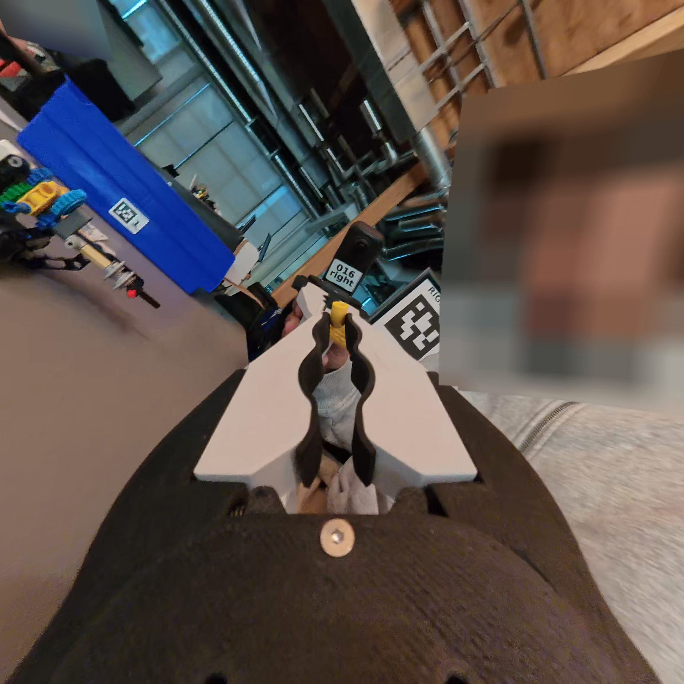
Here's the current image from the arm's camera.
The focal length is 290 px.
How far off is the spot at (345, 560) from whoever took this picture?
Answer:
4.8 cm
For this image, determine the depth of the spot at (193, 395).
Answer:
23.9 cm
Which sits in front relative to the camera, the spot at (393, 361) or the spot at (5, 299)?
Answer:
the spot at (393, 361)
Out of the spot at (389, 27) and the spot at (32, 543), which one is the farther away?
Answer:
the spot at (389, 27)
Say the depth of the spot at (166, 18).
Answer:
485.5 cm
